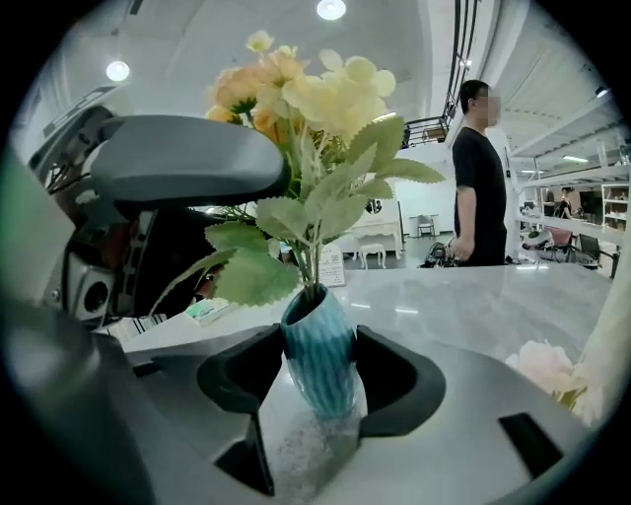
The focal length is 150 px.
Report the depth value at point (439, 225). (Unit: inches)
about 160.8 inches

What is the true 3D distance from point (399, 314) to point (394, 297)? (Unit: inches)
about 2.3 inches

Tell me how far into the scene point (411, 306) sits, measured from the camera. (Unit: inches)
about 9.6 inches

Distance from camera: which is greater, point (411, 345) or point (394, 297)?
point (394, 297)

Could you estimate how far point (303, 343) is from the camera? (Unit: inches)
about 3.1 inches

